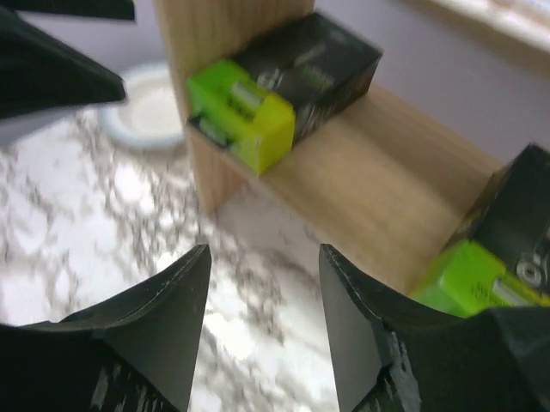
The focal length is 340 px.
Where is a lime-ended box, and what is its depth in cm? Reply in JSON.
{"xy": [262, 98], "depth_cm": 30.3}
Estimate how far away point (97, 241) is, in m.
0.51
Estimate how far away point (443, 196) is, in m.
0.33
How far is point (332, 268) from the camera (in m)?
0.12
